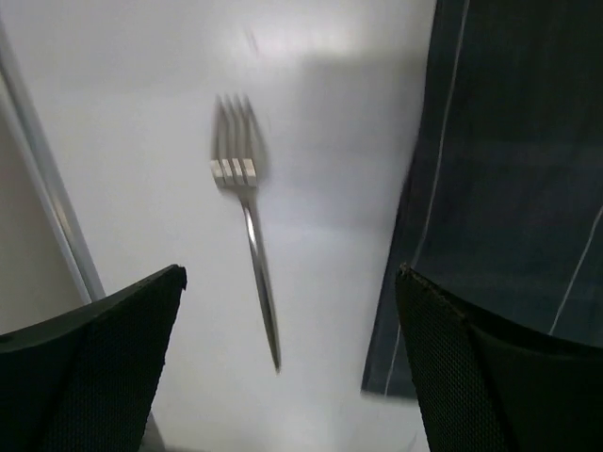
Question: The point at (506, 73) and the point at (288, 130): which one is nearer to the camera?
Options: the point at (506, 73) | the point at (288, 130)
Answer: the point at (506, 73)

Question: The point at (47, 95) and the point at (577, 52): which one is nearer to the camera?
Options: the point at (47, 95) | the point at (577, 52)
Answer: the point at (577, 52)

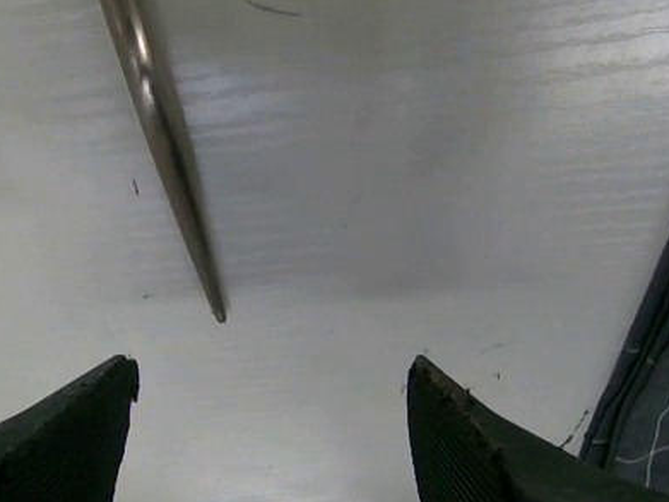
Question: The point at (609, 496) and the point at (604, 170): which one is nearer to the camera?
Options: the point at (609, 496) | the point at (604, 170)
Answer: the point at (609, 496)

